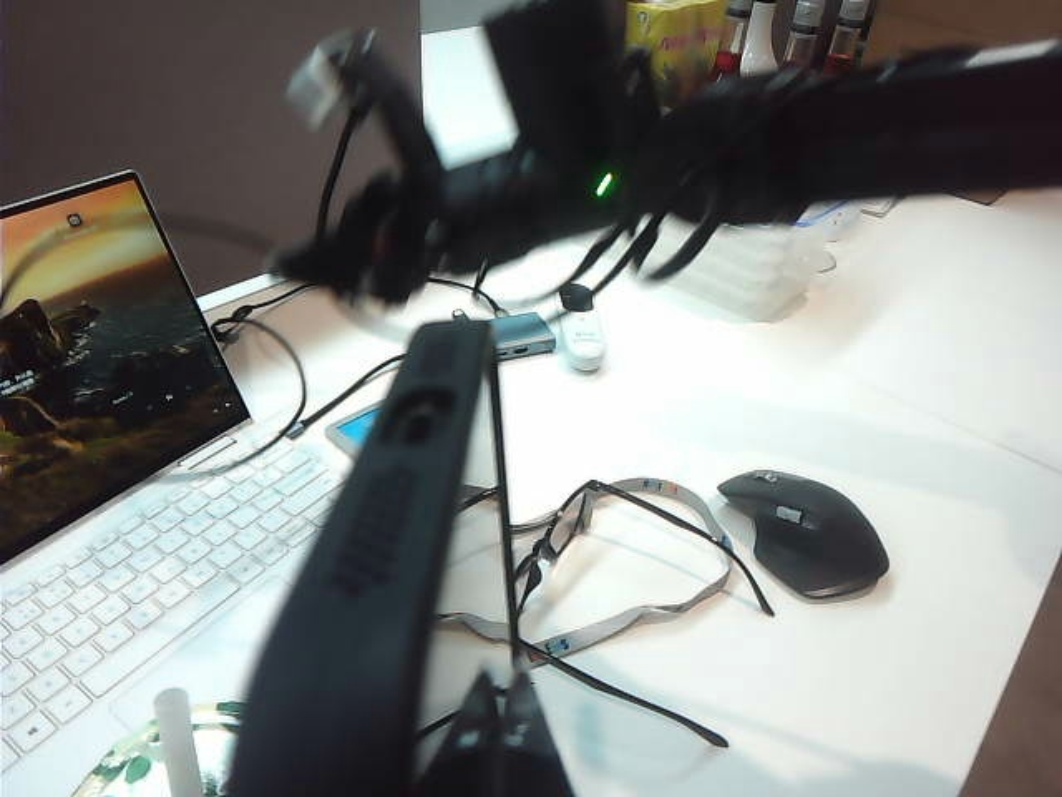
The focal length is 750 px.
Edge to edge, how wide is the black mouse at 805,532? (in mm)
75 mm
